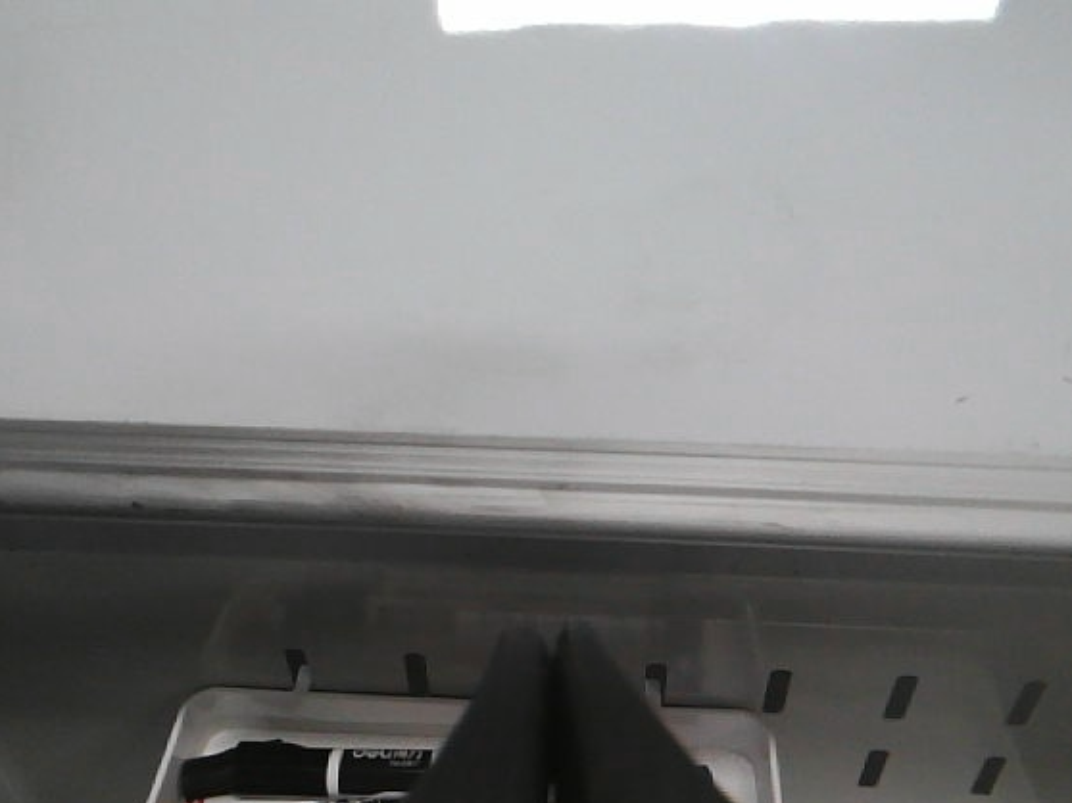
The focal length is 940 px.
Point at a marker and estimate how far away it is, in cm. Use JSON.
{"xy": [271, 769], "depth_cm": 30.8}
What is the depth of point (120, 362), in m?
0.21
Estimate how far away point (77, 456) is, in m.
0.20
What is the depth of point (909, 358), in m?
0.20
